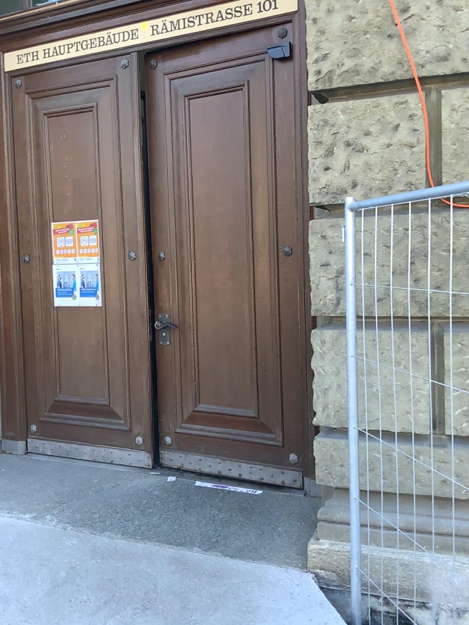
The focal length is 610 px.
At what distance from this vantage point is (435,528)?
8.75 ft

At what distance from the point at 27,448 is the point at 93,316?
115cm

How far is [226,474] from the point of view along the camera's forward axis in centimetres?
395

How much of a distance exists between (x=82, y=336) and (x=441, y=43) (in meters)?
3.03

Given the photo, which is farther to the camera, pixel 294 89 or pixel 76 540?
pixel 294 89

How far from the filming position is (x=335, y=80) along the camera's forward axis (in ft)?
8.61

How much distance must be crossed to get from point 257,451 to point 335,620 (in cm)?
149

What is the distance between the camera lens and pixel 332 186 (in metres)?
2.65

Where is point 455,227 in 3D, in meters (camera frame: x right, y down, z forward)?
(0.84, -0.32, 2.28)

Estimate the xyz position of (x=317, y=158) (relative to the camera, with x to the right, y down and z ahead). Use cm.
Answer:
(37, -68, 267)

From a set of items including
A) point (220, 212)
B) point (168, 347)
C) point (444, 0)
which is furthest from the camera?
point (168, 347)

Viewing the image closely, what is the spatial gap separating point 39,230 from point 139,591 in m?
2.71

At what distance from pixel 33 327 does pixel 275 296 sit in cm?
195

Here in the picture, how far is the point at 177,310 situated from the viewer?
4107 millimetres

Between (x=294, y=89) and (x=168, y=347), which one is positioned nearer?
(x=294, y=89)

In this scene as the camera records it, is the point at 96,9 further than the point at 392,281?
Yes

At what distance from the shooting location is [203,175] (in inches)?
154

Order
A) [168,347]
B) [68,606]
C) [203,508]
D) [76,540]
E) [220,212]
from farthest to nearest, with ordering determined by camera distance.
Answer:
[168,347] → [220,212] → [203,508] → [76,540] → [68,606]

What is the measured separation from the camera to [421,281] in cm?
253

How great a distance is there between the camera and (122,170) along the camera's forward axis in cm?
410

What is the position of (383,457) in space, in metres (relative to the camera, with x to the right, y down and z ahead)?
(0.67, 0.64, 2.73)

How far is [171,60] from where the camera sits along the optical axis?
12.8 feet

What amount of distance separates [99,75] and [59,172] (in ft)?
2.43
